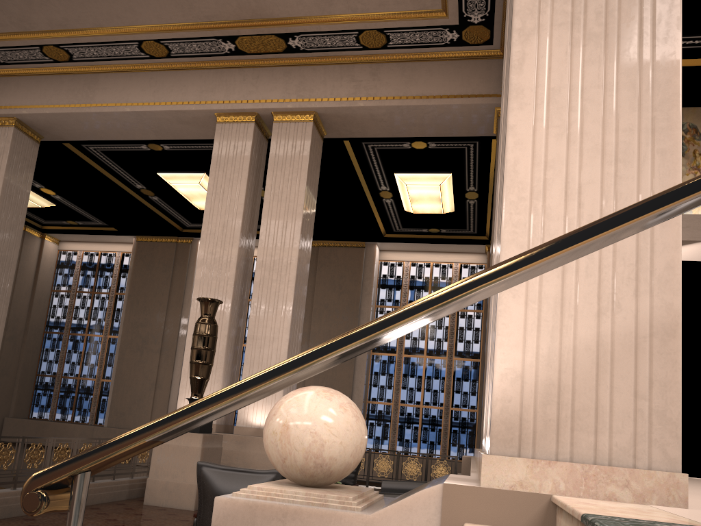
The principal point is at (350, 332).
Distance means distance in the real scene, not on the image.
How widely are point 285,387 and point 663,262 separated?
157 centimetres

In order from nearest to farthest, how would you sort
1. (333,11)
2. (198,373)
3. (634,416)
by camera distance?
(634,416) < (198,373) < (333,11)

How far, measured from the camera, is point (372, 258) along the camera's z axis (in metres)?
16.6

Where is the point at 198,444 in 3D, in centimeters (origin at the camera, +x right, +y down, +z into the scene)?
(-195, 144, 774)

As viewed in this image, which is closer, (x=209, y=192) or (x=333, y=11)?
(x=333, y=11)

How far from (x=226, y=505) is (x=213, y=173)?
864cm

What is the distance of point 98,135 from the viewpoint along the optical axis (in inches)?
460

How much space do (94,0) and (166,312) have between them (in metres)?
9.43

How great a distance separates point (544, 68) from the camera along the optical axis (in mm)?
2631

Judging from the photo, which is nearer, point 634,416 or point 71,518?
point 71,518

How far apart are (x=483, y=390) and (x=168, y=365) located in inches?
434

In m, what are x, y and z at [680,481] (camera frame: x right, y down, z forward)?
(1.21, 0.55, 2.21)

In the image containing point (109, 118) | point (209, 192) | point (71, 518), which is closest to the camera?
point (71, 518)

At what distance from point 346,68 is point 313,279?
746 cm

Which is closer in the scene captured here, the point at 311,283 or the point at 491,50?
the point at 491,50

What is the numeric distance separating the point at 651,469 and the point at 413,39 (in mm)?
8710

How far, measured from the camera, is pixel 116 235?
18.2 meters

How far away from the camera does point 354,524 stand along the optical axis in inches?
95.0

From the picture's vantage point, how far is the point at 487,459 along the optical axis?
2.36m

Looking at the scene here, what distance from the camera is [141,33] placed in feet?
32.3

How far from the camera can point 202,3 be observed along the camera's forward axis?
911 cm

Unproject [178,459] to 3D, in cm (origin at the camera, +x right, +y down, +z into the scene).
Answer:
(-221, 163, 775)

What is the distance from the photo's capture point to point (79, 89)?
35.8 ft
